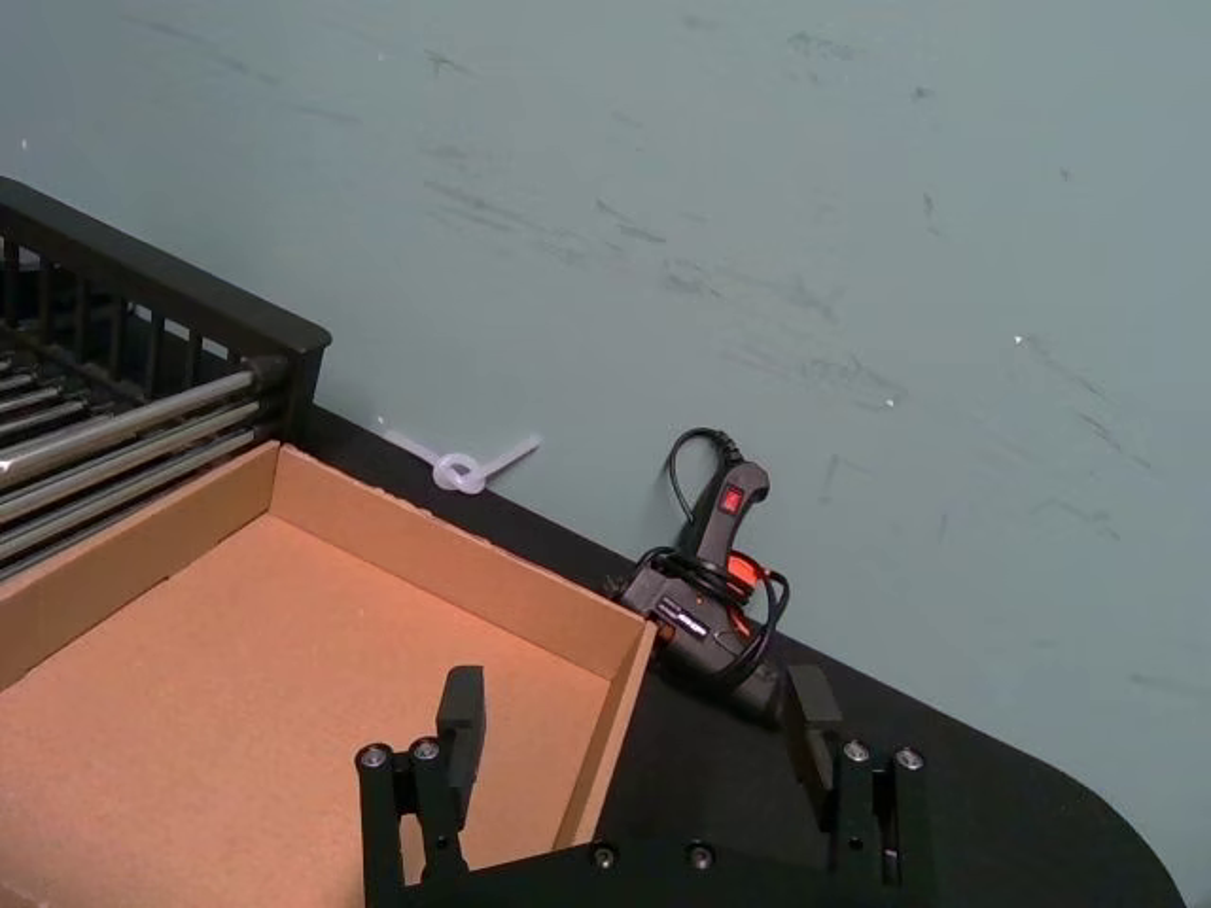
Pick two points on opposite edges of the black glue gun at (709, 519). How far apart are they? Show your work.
Actual span ≈ 13.3 cm
Edges: (697, 688), (716, 429)
Apparent span = √((716 − 697)² + (688 − 429)²) = 260 px
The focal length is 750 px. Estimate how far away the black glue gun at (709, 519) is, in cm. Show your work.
Depth = focal length × actual span / apparent span = 750 × 13.3 / 260 = 38.4 cm
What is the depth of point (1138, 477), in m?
0.35
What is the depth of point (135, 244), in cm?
37.0
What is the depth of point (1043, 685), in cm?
40.0
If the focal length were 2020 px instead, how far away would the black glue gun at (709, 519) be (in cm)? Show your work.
Depth = focal length × actual span / apparent span = 2020 × 13.3 / 260 = 103.3 cm
